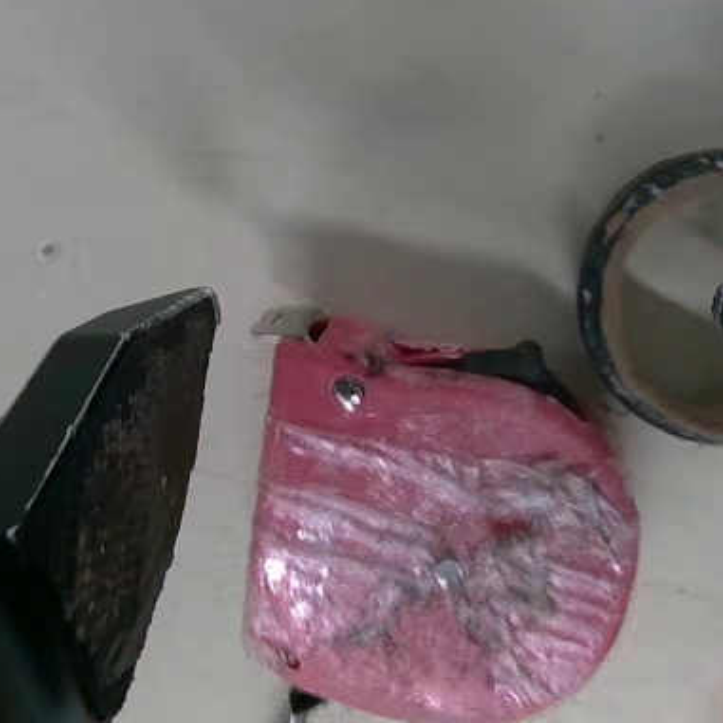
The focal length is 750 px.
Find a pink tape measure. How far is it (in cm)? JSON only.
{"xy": [441, 505], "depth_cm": 10.3}
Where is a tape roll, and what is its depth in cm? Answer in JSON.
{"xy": [617, 350], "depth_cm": 11.1}
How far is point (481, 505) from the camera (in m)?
0.103
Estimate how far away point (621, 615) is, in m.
0.101
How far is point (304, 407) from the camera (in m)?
0.104
